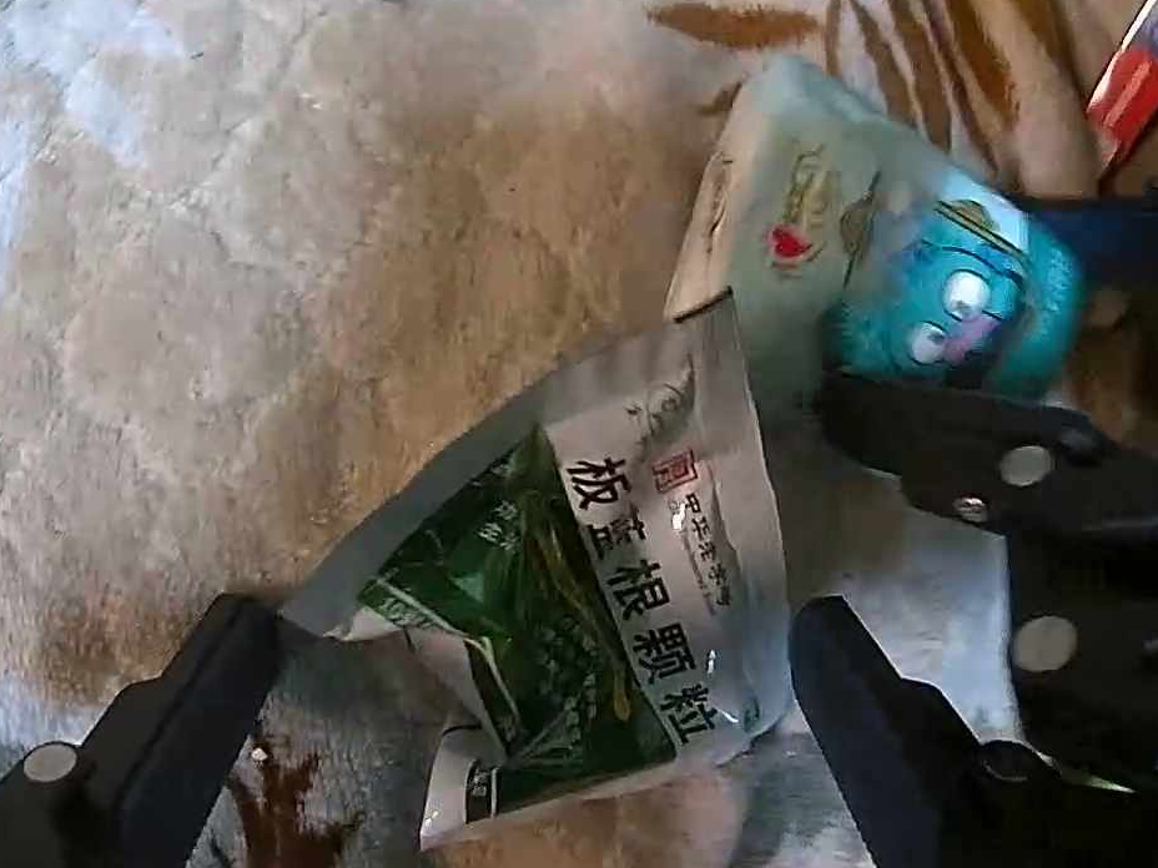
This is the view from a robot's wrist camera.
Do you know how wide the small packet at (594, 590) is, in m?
0.052 m
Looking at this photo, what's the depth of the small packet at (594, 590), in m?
0.099 m
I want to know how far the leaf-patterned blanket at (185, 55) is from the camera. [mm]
108 mm
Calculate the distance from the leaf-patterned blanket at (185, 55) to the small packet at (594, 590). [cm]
10.4 cm
